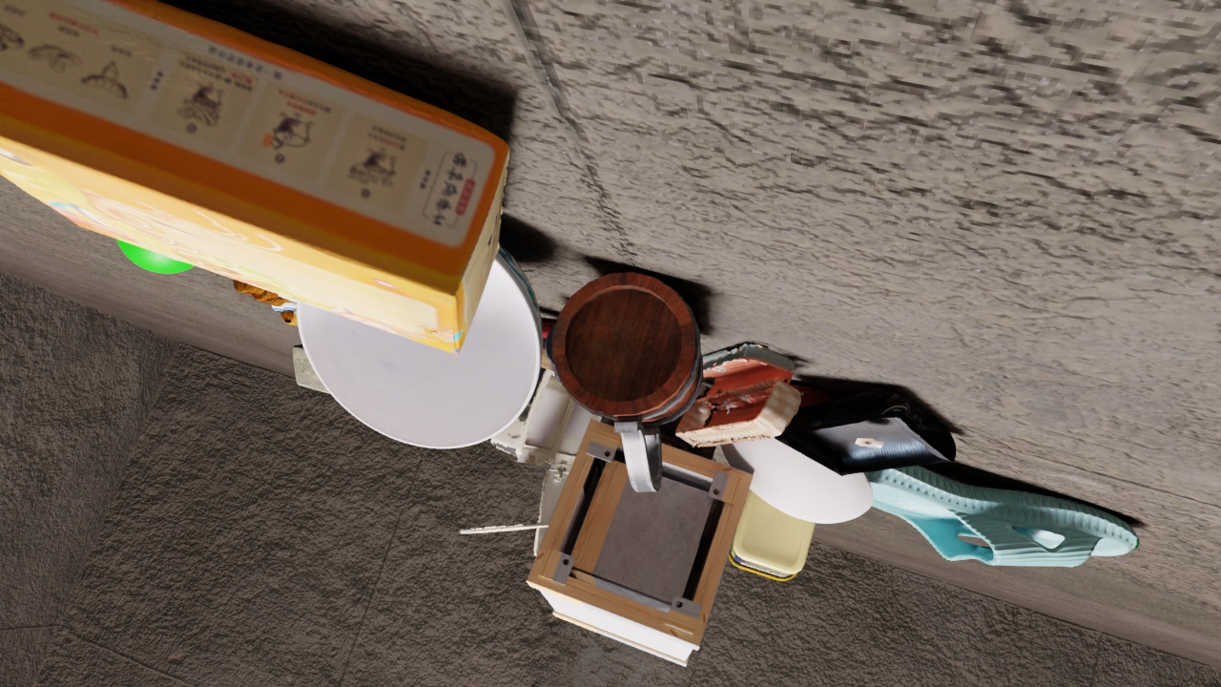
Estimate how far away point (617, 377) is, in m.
0.48
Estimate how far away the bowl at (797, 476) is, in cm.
73.5
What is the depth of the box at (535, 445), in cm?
81.0
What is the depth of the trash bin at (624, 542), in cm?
81.0
